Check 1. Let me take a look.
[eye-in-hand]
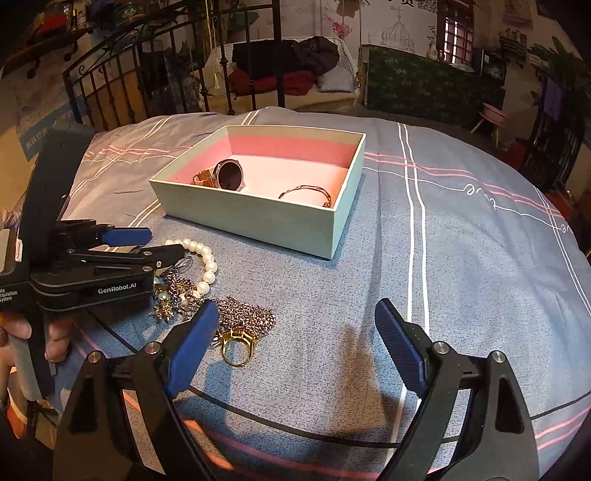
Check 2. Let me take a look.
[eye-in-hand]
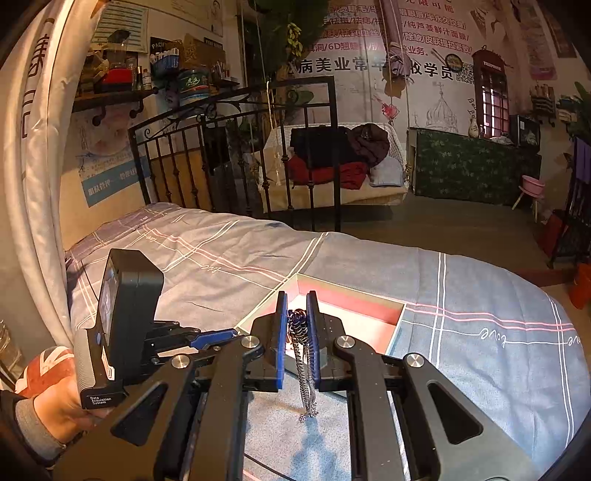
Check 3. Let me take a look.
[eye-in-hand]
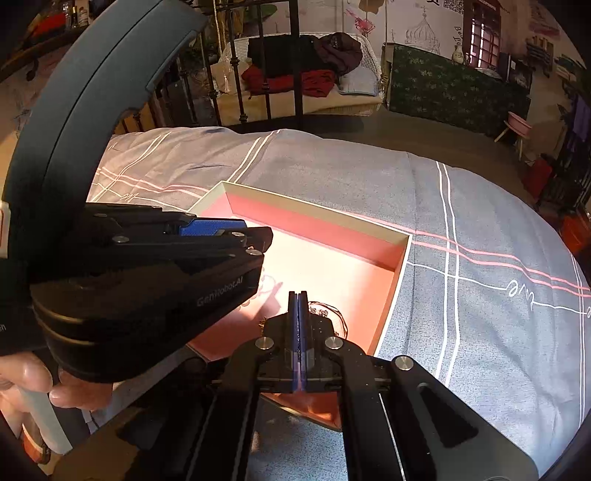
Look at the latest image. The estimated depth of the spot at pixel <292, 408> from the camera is 3.7 inches.
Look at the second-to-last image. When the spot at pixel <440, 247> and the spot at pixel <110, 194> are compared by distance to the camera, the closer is the spot at pixel <110, 194>.
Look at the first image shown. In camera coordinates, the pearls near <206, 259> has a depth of 7.0 inches.
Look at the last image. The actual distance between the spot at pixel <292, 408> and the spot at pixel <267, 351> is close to 2.0 inches.
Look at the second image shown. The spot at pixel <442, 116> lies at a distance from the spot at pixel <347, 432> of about 119.2 inches.
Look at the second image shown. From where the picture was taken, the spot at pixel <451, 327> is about 11.4 inches away.
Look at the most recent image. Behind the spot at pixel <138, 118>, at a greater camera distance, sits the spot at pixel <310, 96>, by 12.8 inches.
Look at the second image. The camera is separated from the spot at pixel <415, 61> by 69.6 inches.
